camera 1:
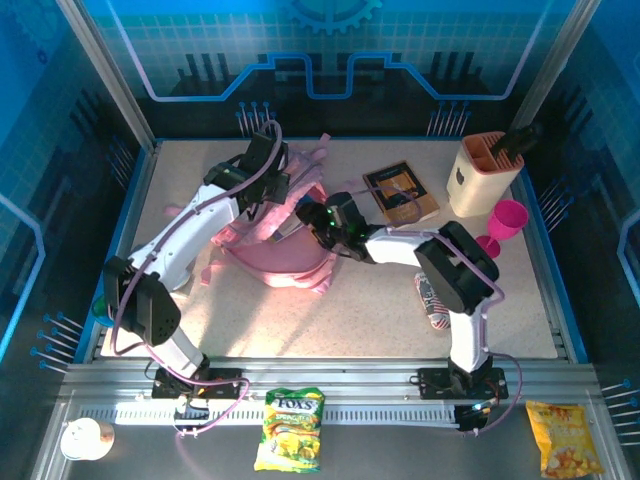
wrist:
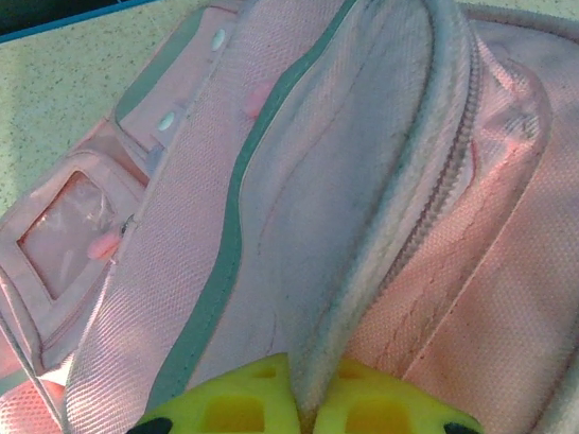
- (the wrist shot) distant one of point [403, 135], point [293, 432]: point [403, 135]
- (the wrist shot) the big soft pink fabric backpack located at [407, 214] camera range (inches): 2.9
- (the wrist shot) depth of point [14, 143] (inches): 15.7
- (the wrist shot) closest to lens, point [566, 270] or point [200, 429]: point [200, 429]
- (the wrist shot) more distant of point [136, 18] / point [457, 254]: point [136, 18]
